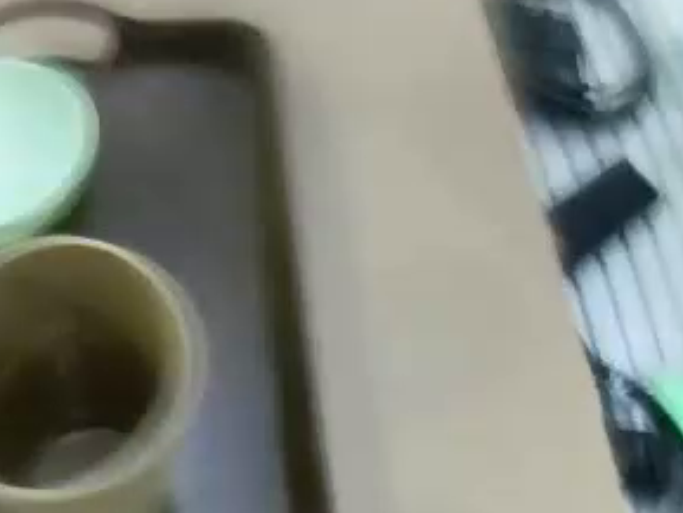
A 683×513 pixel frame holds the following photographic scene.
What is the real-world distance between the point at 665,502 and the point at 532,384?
0.183 meters

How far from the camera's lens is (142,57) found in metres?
0.526

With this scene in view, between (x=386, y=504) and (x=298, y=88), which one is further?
(x=298, y=88)

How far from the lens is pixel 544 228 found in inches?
20.26

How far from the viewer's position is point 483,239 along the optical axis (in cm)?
50.3

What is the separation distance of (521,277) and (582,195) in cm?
24.7

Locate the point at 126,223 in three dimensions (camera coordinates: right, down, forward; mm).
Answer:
(-119, -20, 465)

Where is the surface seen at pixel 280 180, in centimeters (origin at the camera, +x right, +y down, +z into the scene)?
(-3.4, -4.3, 48.1)

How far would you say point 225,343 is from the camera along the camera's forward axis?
1.433 feet

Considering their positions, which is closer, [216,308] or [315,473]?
[315,473]

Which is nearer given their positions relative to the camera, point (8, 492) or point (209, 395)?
point (8, 492)

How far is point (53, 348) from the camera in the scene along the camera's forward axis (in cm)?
32.8

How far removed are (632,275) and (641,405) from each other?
0.132 metres

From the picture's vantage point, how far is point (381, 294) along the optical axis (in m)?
0.471

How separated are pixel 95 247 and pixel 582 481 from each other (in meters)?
0.290

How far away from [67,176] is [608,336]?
434 mm

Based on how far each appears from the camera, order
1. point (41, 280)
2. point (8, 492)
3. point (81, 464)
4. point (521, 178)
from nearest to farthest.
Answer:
1. point (8, 492)
2. point (41, 280)
3. point (81, 464)
4. point (521, 178)

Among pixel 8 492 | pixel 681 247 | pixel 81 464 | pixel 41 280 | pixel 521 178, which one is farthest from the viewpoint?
pixel 681 247

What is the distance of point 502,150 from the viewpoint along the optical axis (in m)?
0.542

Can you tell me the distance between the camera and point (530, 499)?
0.421 meters

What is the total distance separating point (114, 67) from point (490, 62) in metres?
0.254

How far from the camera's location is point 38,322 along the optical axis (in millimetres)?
304

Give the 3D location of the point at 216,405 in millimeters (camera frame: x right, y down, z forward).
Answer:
(-62, 73, 418)
